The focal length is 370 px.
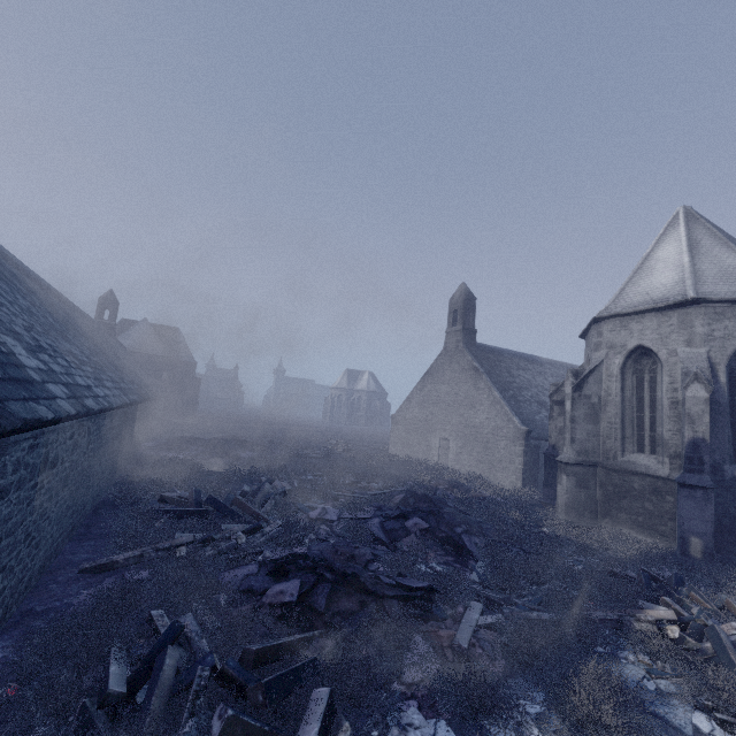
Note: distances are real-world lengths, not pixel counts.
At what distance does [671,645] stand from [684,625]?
2.89ft

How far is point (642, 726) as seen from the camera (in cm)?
413

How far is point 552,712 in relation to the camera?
4344mm

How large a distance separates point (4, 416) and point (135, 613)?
315cm

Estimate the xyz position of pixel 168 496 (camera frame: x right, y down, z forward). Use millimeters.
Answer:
(-5252, 3375, 9688)

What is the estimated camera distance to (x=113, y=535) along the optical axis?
8055mm

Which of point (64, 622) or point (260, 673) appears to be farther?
point (64, 622)

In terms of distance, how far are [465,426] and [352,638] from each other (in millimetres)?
19584

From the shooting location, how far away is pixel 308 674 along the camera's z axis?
402 centimetres

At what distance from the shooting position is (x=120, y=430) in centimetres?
1247

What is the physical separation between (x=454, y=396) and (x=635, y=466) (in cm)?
1351

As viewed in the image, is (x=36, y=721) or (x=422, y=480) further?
(x=422, y=480)

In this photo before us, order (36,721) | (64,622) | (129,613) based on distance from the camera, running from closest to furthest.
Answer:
(36,721) → (64,622) → (129,613)

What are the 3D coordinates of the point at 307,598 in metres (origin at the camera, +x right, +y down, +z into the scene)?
(-0.91, 3.46, 5.52)

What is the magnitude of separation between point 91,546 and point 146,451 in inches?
539

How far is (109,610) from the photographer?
4793 mm

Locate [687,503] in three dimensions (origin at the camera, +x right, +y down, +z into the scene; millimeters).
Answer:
(8360, 3540, 9641)

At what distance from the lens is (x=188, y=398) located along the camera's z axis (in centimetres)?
5044

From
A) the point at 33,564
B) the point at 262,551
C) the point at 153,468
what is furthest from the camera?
the point at 153,468

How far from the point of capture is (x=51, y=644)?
4281 millimetres

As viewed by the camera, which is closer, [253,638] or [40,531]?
[253,638]

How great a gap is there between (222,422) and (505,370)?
36986 millimetres

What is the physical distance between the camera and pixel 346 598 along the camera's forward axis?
5613mm
